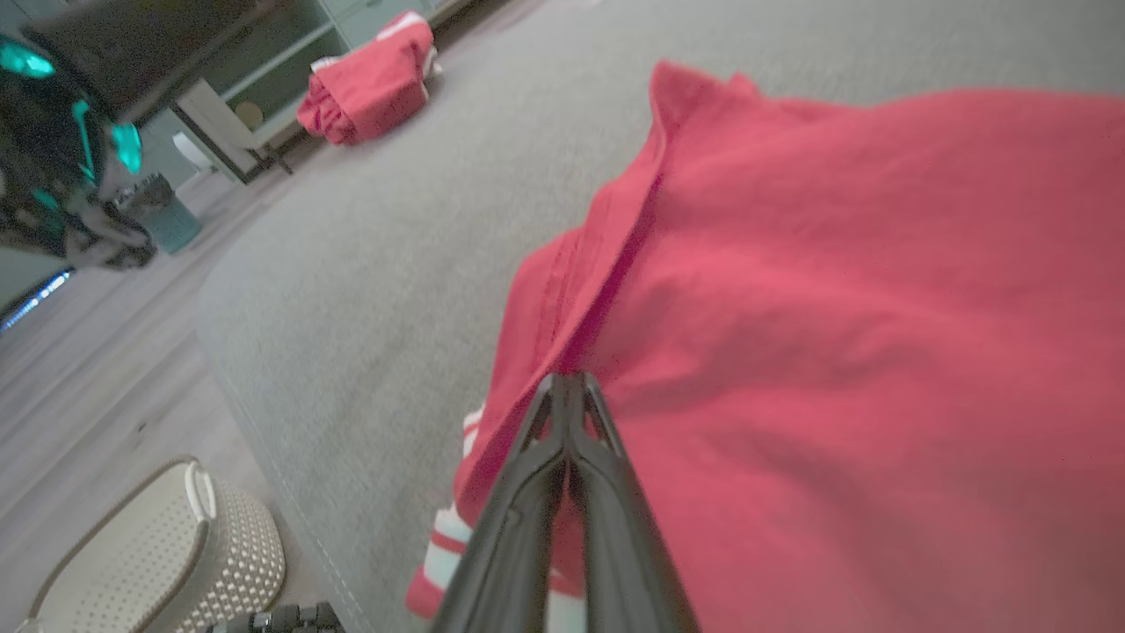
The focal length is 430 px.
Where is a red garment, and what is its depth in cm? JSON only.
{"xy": [369, 95], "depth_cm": 35.8}
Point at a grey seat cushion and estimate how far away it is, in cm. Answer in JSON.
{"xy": [357, 291], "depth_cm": 24.9}
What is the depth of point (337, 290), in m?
0.260
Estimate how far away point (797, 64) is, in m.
0.197
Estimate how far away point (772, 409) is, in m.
0.088
